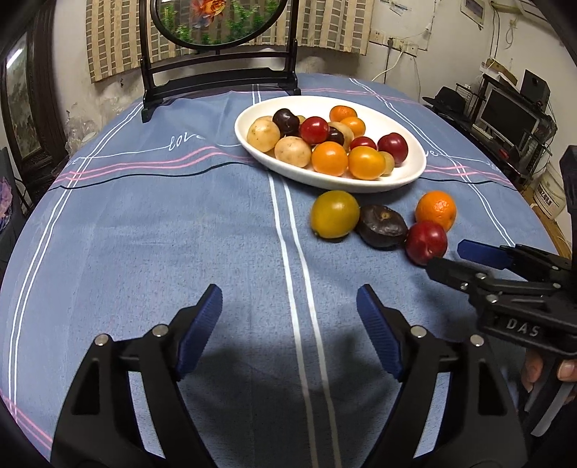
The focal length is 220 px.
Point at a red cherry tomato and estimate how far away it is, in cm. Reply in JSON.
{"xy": [315, 127], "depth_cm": 20.6}
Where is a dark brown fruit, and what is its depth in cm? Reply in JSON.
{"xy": [381, 226], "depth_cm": 17.0}
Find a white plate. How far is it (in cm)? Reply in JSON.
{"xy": [307, 106], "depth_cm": 33.6}
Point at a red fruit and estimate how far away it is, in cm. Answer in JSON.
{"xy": [425, 242], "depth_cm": 15.2}
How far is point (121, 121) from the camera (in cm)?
34.0
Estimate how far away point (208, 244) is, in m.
0.172
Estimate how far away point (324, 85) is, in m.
0.497
